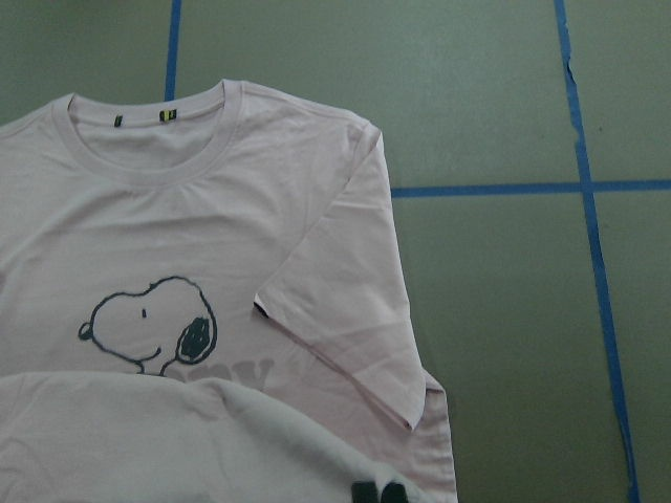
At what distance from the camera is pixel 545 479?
1.261 ft

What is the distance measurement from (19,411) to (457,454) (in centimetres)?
36.7

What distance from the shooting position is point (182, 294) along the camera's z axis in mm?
435

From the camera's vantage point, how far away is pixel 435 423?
1.303 ft

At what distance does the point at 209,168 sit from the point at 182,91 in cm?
9.2

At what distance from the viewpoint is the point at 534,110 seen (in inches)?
18.51

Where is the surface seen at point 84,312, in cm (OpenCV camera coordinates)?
(-22.5, 5.6, 43.2)

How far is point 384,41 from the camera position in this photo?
0.50 m

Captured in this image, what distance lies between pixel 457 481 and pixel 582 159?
1.013 ft

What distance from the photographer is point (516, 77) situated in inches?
18.92

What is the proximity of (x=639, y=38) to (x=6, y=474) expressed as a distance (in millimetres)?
704

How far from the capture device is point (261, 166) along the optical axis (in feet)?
1.52

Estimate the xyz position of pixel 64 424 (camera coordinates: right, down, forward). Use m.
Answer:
(-0.227, 0.146, 0.404)

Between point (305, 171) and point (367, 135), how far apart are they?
68 millimetres

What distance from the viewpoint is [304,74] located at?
1.608ft

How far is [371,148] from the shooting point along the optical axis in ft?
1.50

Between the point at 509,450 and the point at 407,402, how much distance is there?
3.48 inches

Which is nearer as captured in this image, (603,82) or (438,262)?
(438,262)

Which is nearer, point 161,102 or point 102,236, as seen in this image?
point 102,236

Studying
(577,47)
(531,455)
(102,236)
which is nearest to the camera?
(531,455)

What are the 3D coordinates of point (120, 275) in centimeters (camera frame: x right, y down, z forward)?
(-19.7, 2.3, 44.1)

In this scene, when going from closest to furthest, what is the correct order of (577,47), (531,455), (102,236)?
(531,455), (102,236), (577,47)

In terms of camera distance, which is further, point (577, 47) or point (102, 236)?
point (577, 47)
